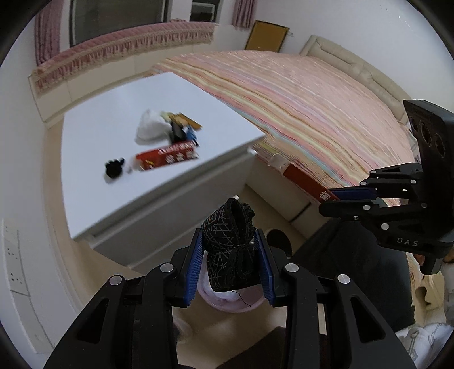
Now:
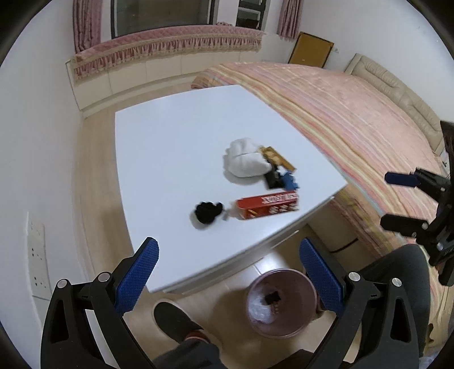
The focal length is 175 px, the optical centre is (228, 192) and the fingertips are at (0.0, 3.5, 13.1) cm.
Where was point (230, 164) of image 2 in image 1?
[139, 131]
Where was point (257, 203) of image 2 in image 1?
[153, 154]
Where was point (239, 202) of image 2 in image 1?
[138, 156]
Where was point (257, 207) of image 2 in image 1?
[153, 157]
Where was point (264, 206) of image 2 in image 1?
[159, 156]
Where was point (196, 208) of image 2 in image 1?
[105, 166]
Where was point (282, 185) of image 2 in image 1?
[183, 139]
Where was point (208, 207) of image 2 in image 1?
[114, 164]
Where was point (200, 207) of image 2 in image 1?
[108, 165]
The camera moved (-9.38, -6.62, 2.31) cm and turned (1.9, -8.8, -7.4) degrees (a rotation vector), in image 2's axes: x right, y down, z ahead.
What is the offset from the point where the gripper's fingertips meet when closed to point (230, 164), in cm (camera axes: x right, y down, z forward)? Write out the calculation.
Same point in image 1: (139, 131)
Lens distortion: too large to triangulate
Estimated depth ≈ 23.0 cm
Right of the camera = (x - centre x) × depth / focal length = (230 - 228) × 23.0 / 175 = 0.3 cm
Down from the camera = (y - centre y) × depth / focal length = (164 - 192) × 23.0 / 175 = -3.7 cm
From the fingertips = (right, down, depth) - fingertips = (0.3, -3.7, 23.0) - (0.0, 3.5, 13.1) = (0.3, -7.2, 9.9) cm
Between the fingers? no
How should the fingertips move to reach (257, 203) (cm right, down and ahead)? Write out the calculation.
Same point in image 1: (153, 154)
Lens distortion: too large to triangulate
Estimated depth ≈ 20.4 cm
Right of the camera = (x - centre x) × depth / focal length = (257 - 228) × 20.4 / 175 = 3.4 cm
Down from the camera = (y - centre y) × depth / focal length = (203 - 192) × 20.4 / 175 = 1.3 cm
From the fingertips = (right, down, depth) - fingertips = (3.4, 1.3, 20.4) - (0.0, 3.5, 13.1) = (3.4, -2.2, 7.3) cm
Between the fingers? no
